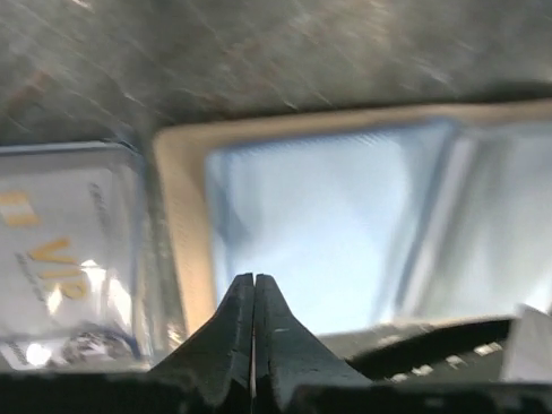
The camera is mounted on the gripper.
Seen from the camera, of pixel column 285, row 128 and pixel column 158, row 308 the further one is pixel column 158, row 308.
Measured in 3D, the distance from pixel column 456, row 34 to pixel column 285, row 128 is 5.0 cm.
From the viewpoint of this photo, pixel column 195, row 358 is 8.4 cm away.
Along the depth axis, pixel column 483, row 373 lies beyond pixel column 462, row 276 by 8.0 cm.
Pixel column 483, row 373 and pixel column 141, row 298 sit about 19.0 cm from each other.
